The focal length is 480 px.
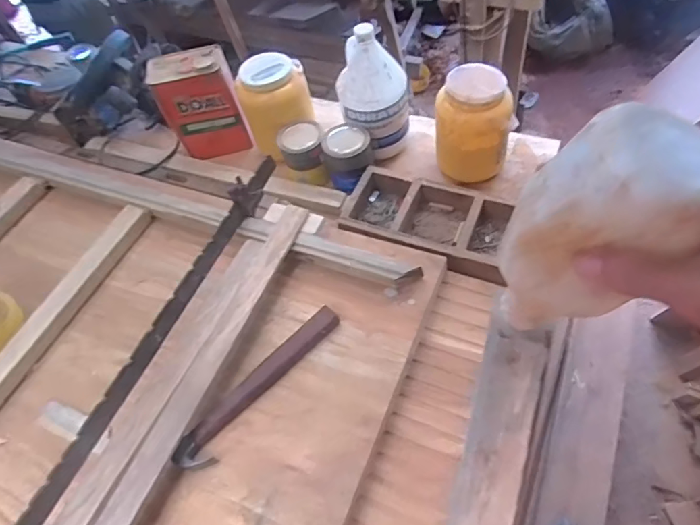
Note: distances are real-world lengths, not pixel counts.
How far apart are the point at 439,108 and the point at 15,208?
947mm

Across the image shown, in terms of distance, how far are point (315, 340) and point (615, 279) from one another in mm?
630

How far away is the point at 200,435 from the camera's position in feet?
2.509

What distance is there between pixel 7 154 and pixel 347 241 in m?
0.887

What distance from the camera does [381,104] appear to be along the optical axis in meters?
1.055

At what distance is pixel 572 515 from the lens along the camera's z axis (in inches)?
53.33

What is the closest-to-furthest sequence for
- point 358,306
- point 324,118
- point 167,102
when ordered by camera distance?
point 358,306 < point 167,102 < point 324,118

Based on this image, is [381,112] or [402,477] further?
[381,112]

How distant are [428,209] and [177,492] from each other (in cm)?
70.5

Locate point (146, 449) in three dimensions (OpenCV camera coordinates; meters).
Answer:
(-0.295, 0.273, 0.732)

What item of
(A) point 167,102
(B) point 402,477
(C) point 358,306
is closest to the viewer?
(B) point 402,477

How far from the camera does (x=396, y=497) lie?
73.3 cm

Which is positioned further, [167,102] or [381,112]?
[167,102]

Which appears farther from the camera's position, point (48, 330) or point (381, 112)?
point (381, 112)

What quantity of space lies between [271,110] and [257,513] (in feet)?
2.713

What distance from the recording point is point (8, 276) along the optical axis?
3.574ft

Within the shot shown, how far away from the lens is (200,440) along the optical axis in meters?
0.763

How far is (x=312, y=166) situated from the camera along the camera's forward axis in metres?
1.126

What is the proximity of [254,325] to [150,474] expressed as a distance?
0.901 feet

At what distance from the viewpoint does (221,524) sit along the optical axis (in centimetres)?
70.3

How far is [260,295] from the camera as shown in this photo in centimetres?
85.2

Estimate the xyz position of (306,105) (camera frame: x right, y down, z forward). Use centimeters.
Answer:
(-10.0, -37.1, 115.5)

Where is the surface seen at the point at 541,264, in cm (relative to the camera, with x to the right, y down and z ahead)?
(10.9, 0.1, 26.7)
